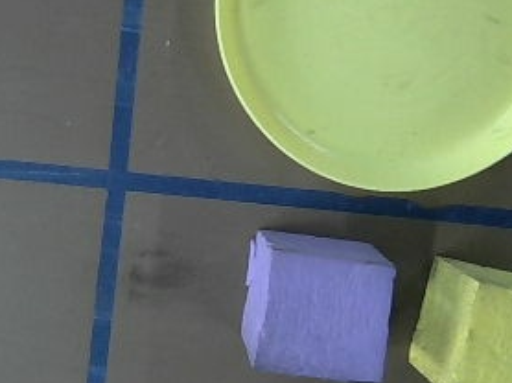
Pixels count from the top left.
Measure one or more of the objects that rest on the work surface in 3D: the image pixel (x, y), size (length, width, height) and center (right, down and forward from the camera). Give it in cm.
- purple cube: [315, 306]; [6.4, 6.2, 5.9]; [2.6, 5.2, 42.6] cm

